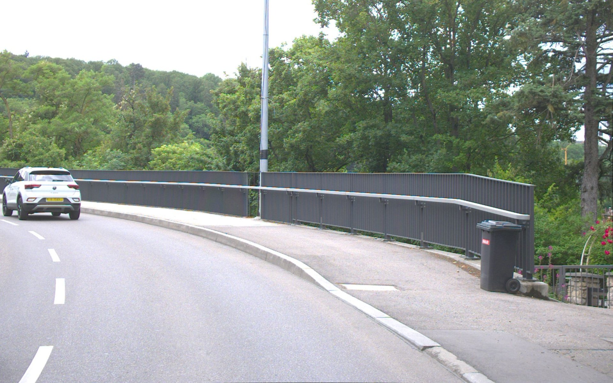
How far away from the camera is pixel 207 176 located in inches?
1395

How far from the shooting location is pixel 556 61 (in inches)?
1056

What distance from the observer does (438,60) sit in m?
29.5

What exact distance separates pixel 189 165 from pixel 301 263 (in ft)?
78.3

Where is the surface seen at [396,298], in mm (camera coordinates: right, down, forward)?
(1118, 1343, 13322)

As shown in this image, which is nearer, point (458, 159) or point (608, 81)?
point (608, 81)

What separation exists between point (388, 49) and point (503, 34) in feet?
10.7

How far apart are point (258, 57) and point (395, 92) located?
436 inches

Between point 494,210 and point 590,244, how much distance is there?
10.0 meters

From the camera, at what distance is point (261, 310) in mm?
12279

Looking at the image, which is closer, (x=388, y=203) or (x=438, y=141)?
(x=388, y=203)

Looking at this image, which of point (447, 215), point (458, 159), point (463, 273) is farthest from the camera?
point (458, 159)

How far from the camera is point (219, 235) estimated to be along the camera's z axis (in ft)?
79.7

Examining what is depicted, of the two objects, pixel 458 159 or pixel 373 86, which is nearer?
pixel 458 159

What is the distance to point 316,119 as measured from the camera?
33896 mm

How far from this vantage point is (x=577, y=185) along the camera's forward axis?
28005mm

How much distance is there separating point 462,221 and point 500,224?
3092 millimetres

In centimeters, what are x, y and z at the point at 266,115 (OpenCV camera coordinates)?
(-120, -226, 3452)

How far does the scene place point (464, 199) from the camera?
56.9 ft

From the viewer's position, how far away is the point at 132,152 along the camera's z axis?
49298 millimetres

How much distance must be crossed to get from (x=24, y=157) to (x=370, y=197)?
146ft

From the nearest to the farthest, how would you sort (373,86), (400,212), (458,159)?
(400,212), (458,159), (373,86)

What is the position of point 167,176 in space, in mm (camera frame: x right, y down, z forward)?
(-4907, -385, 39181)
